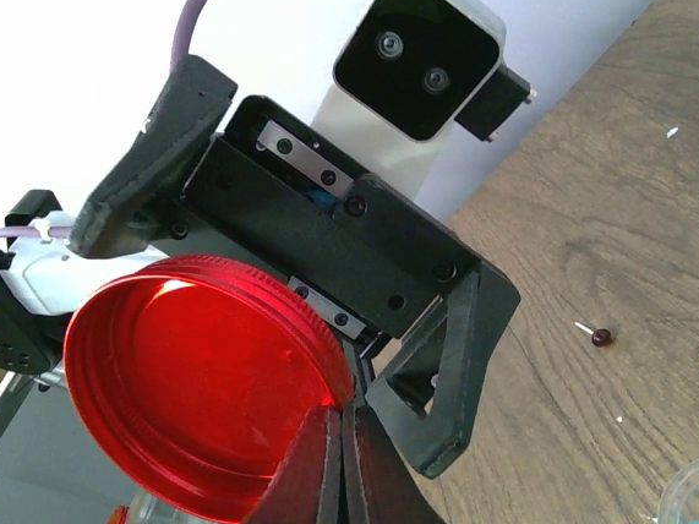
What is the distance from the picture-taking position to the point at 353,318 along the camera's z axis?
0.196 metres

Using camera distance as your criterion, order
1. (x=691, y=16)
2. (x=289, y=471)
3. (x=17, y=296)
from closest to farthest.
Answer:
(x=289, y=471), (x=17, y=296), (x=691, y=16)

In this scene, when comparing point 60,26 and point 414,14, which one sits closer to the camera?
point 414,14

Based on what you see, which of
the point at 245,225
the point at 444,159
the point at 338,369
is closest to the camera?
the point at 338,369

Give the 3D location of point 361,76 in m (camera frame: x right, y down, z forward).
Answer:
(0.004, -0.060, 0.155)

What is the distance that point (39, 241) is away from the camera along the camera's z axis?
0.324 metres

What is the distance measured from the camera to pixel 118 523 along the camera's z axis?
743 millimetres

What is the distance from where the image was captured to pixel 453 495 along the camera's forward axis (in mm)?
436

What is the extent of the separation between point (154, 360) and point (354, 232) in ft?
0.289

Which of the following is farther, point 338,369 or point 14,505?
point 14,505

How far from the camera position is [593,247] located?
1.496 ft

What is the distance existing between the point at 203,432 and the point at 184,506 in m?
0.018

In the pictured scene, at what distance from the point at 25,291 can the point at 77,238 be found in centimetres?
28.2

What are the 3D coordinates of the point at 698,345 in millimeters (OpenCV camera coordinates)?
(244, 59, 340)

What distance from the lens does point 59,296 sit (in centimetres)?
32.9

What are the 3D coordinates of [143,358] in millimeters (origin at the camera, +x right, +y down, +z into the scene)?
(-48, 23, 110)

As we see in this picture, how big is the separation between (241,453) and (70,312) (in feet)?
1.048

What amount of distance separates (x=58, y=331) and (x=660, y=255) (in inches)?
19.26

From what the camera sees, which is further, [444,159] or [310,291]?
[444,159]

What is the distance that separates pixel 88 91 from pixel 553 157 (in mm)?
576

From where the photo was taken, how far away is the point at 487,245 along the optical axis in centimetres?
58.4

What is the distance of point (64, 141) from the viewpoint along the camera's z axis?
608mm

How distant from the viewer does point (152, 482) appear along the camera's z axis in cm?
11.3
